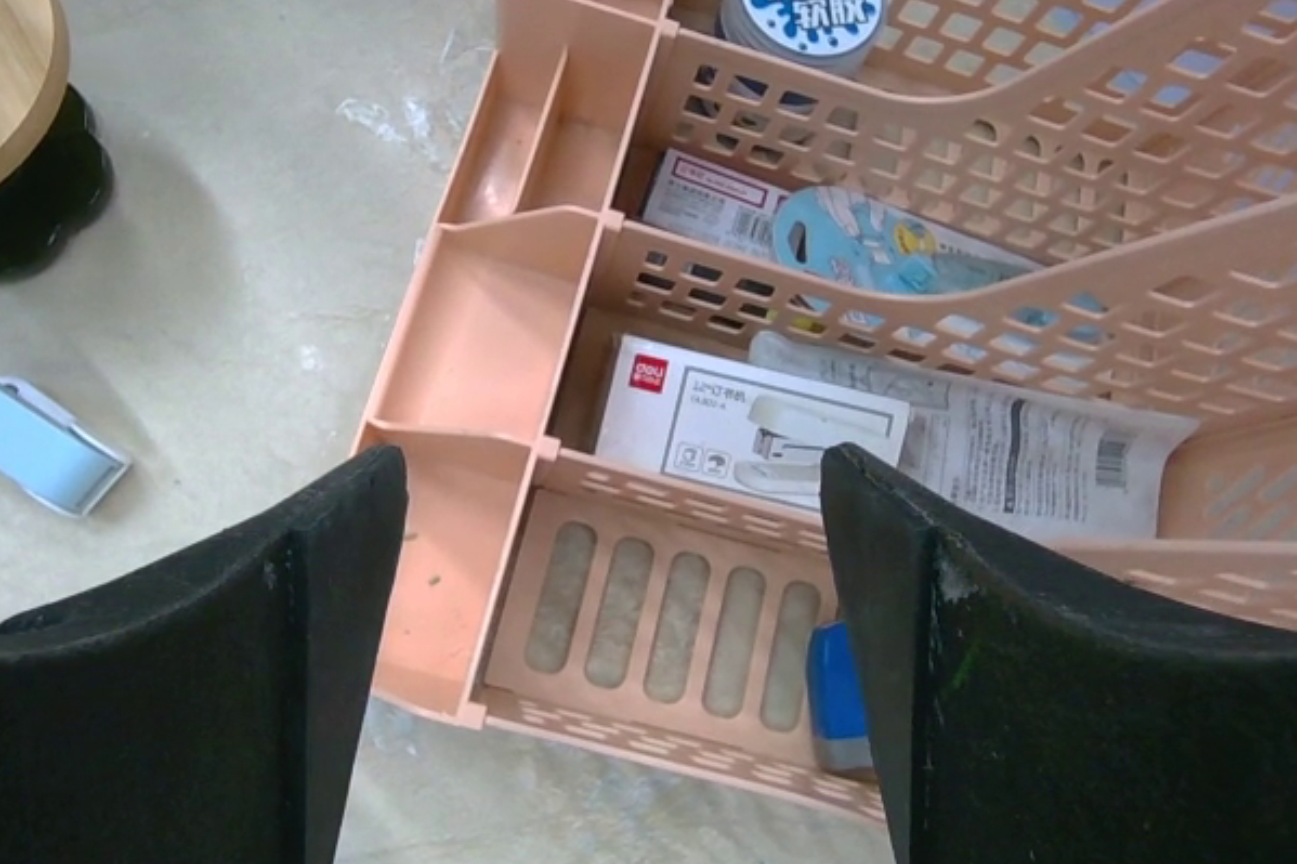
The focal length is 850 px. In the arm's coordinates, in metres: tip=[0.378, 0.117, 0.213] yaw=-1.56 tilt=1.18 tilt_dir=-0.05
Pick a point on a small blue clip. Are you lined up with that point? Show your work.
Small blue clip: pixel (5, 423)
Where the gripper would land if lowered vertically: (545, 549)
Gap right in the image ~ -0.187 m
Gap up in the image ~ 0.037 m
Image right, in the arm's axes = (cos(yaw), sin(yaw)) = (cos(-1.56), sin(-1.56)) = (0.011, -1.000)
Image up, in the arm's axes = (-sin(yaw), cos(yaw)) = (1.000, 0.011)
Move = gap right * image right + gap up * image up = -0.187 * (0.011, -1.000) + 0.037 * (1.000, 0.011) = (0.035, 0.187) m
New position = tip + move = (0.378, 0.117) + (0.035, 0.187) = (0.413, 0.304) m
Distance to move = sqrt(0.035**2 + 0.187**2) = 0.190 m
Lined up (within 0.02 m)? 0.190 >= 0.02, so no
